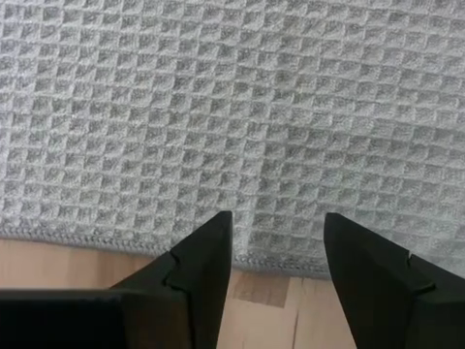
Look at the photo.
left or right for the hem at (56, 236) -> left
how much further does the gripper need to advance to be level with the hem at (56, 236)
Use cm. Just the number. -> 1.8
